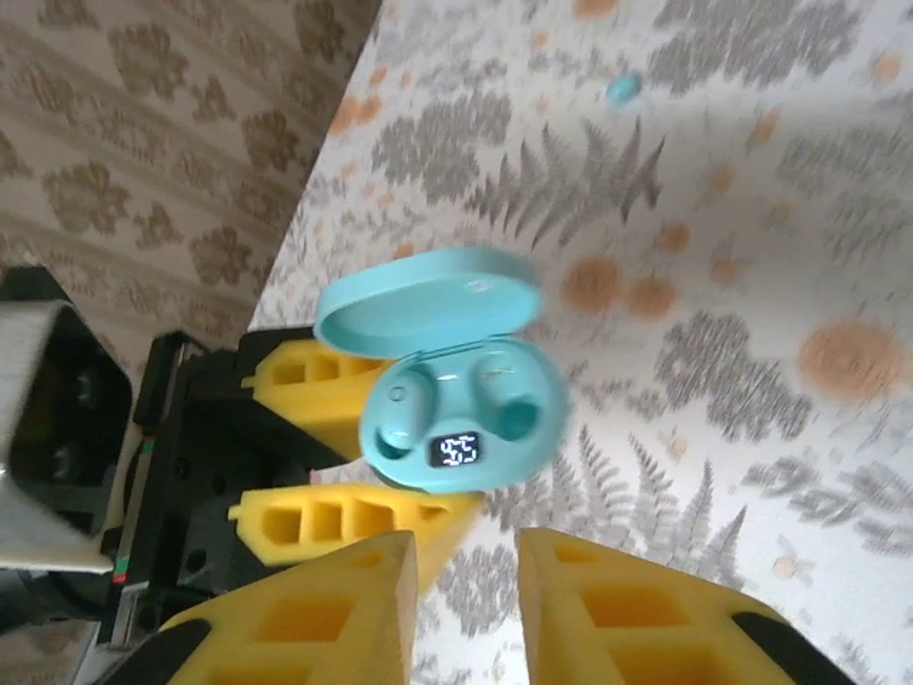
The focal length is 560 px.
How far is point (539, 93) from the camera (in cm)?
43.4
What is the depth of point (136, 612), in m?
0.140
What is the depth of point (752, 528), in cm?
27.3
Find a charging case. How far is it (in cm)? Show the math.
Location: (438, 313)
Edge pixels: (412, 257), (476, 490)
Size in pixels = √((476 - 412)² + (490 - 257)²) = 242 px
Real size ≈ 6.1 cm
Depth = focal length × real size / size in pixels = 560 × 6.1 / 242 = 14.1 cm
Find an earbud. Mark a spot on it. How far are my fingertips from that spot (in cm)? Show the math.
Where the fingertips would meet: pixel (467, 554), depth ≈ 9.3 cm
Earbud: pixel (407, 407), depth ≈ 14.8 cm
Ahead = object depth - fingertip depth = 14.8 - 9.3 = 5.5 cm
Right of the fingertips ≈ -1.5 cm
Down from the fingertips ≈ -1.8 cm
Straight-line distance = √(ahead² + right² + down²) = √(5.5² + (-1.5)² + (-1.8)²) = 6.0 cm
